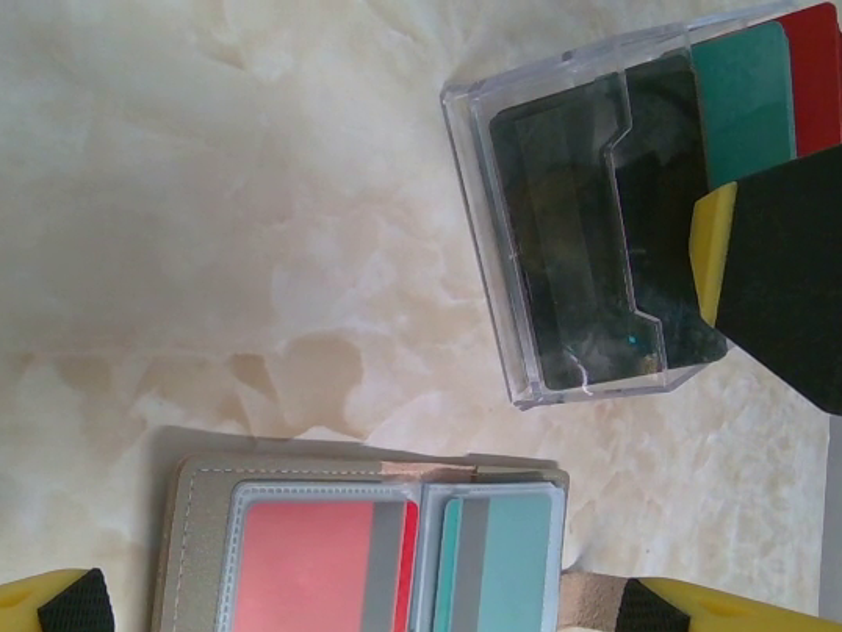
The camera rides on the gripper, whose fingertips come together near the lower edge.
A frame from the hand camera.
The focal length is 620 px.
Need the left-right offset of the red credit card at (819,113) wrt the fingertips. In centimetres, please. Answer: 13.5 to the right
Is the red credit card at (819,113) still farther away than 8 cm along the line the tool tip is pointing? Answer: Yes
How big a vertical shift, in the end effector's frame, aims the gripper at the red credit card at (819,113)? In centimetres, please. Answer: 6.4 up
